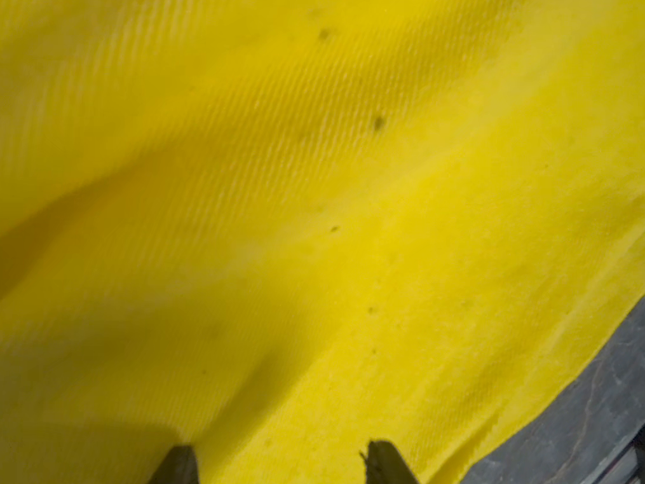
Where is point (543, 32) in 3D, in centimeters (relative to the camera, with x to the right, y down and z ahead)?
(5.6, -5.1, 11.8)

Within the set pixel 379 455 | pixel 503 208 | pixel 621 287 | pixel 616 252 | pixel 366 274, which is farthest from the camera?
pixel 621 287

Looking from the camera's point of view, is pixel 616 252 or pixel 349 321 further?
pixel 616 252

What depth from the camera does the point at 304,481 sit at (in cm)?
14.7

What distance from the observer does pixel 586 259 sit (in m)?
0.189

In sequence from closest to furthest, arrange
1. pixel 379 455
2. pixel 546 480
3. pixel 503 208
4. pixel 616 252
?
pixel 379 455
pixel 503 208
pixel 616 252
pixel 546 480

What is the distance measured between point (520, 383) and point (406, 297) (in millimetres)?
106

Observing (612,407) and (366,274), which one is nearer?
(366,274)

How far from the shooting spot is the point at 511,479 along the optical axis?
24.5cm

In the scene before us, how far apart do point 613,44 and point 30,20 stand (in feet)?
0.547

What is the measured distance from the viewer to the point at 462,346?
16.5 centimetres

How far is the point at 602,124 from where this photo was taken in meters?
0.164

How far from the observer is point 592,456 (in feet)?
0.929

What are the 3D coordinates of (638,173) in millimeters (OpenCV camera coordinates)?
(126, -26, 189)

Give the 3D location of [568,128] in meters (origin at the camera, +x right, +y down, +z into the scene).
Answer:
(0.081, -0.036, 0.154)

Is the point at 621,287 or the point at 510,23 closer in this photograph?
the point at 510,23

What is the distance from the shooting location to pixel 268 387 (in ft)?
0.405

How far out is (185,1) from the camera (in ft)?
0.235

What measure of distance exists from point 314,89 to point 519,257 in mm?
112

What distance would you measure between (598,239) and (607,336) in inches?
3.07

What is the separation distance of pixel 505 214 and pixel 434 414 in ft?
0.247

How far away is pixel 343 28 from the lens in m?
0.088

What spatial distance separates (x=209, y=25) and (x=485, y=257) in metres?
0.118
